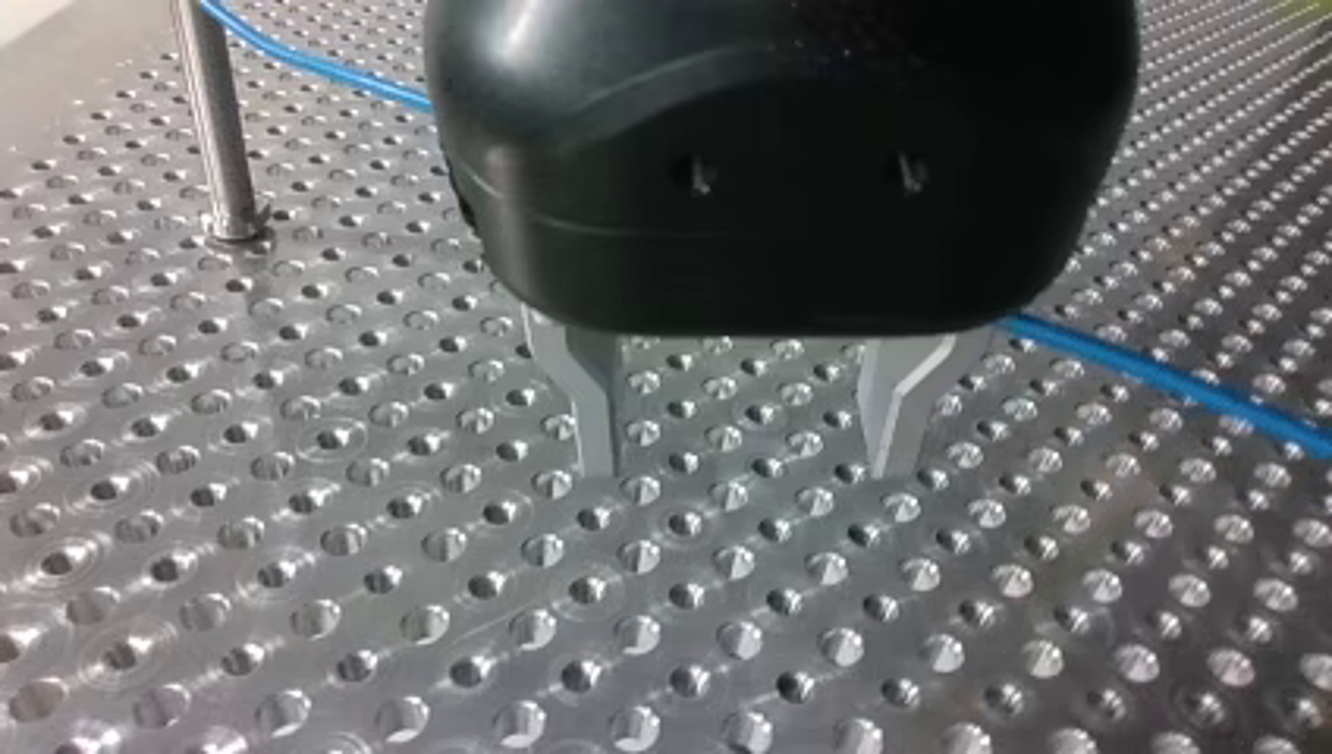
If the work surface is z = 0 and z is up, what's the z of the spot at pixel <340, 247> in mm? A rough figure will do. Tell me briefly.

It's 0 mm up.

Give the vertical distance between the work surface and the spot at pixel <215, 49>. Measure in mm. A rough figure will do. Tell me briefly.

Its height is 55 mm.

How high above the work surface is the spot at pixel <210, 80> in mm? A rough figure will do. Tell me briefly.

Its height is 47 mm.

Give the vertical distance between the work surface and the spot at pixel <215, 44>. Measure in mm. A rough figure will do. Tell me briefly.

It's 56 mm up.

